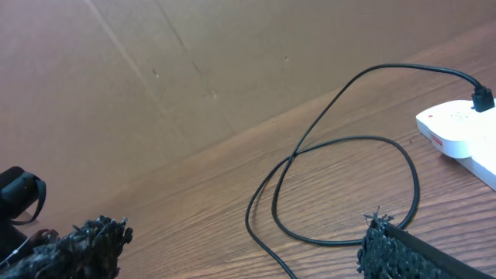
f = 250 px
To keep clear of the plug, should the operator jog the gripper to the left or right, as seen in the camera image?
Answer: Left
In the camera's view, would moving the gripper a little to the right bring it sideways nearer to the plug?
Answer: Yes
